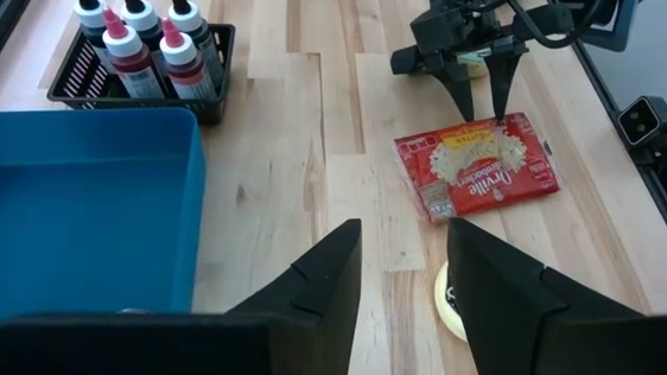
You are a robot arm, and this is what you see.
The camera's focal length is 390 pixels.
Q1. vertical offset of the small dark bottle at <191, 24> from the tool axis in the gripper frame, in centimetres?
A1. Up: 5.7 cm

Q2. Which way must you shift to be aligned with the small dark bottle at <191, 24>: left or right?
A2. Left

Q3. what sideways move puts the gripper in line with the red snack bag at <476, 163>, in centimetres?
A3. Right: 9.9 cm

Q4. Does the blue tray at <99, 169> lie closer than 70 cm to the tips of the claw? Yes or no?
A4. Yes

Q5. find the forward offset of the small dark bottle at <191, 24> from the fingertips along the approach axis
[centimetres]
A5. Approx. 28.6 cm

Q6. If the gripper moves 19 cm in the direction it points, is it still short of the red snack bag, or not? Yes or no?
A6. Yes

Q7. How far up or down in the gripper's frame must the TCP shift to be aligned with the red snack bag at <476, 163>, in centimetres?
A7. Down: 8.1 cm

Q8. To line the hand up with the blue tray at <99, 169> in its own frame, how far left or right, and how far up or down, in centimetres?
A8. Left: 27.7 cm; down: 7.5 cm

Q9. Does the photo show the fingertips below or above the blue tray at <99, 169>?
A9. Below

